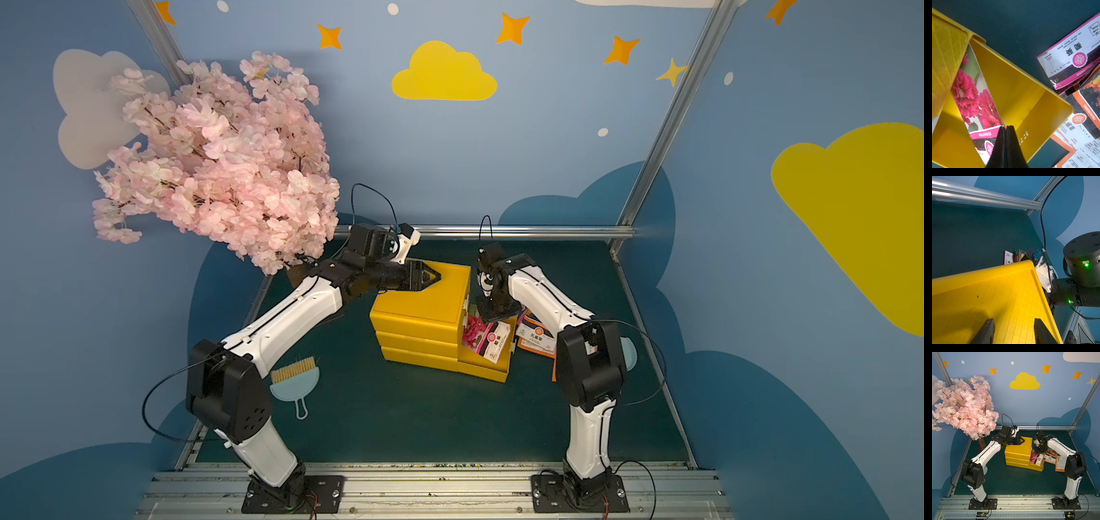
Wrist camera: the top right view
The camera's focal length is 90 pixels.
[request] depth from camera for the pink hollyhock seed bag at x=975, y=101
Measure in cm.
[reply] ~10.4 cm
[request] From the camera's point of view, is the spot at x=1066, y=98 or the spot at x=976, y=82 farther away?
[reply] The spot at x=1066, y=98
[request] Camera-to-spot at x=1047, y=91 range, in cm?
[reply] ~18.5 cm
[request] Verify: the spot at x=1016, y=130 has smaller depth from the camera than the spot at x=1053, y=59.
[reply] No
[request] Length of the straight line joining the pink hollyhock seed bag at x=975, y=101 and the spot at x=1066, y=98, in cm?
[reply] ~15.5 cm
